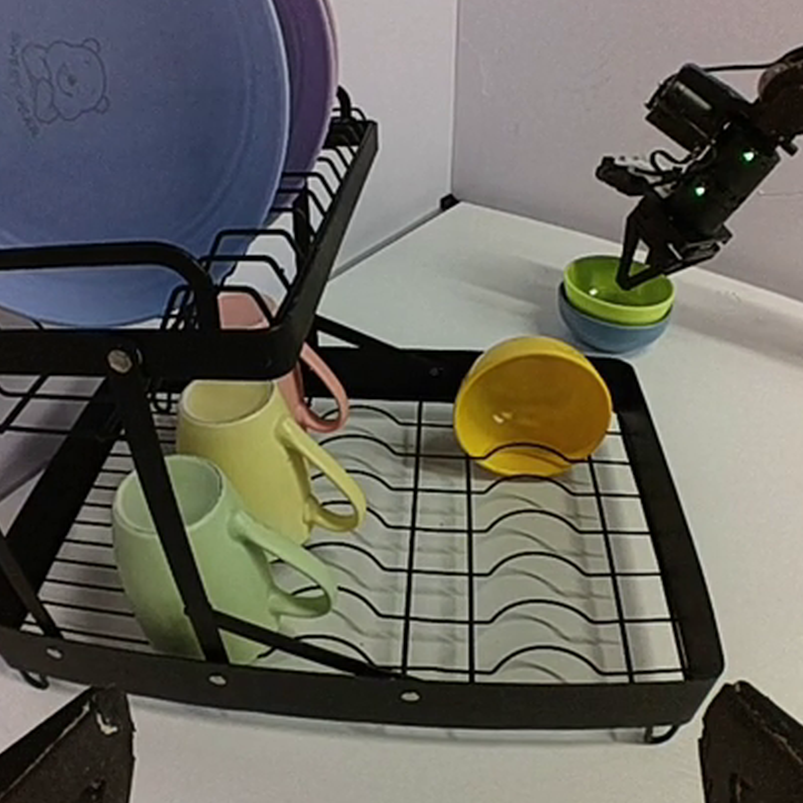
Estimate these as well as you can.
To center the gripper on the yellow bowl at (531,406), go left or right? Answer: Right, I think.
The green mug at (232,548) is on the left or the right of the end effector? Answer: Left, that's it.
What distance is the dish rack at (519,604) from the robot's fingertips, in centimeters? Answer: Close to 32.2 cm.
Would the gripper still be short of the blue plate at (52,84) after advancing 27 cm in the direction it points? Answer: No.
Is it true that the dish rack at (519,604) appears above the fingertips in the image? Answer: Yes.
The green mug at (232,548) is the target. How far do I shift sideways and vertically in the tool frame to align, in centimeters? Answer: Aligning the claw with the green mug at (232,548) in the gripper frame takes 8.8 cm left and 11.2 cm down.
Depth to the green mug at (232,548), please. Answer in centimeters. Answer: I'd say 30.8 cm.
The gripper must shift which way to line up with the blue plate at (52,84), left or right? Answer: Left.
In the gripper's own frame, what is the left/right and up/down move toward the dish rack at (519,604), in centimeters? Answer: The sideways and vertical offset from the gripper's axis to the dish rack at (519,604) is 6.2 cm right and 20.2 cm down.
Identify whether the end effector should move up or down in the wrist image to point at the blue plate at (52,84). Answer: Looks like up.
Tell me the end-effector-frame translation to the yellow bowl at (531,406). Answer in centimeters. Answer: The gripper should go 8.1 cm right, 12.9 cm down and 37.0 cm forward.
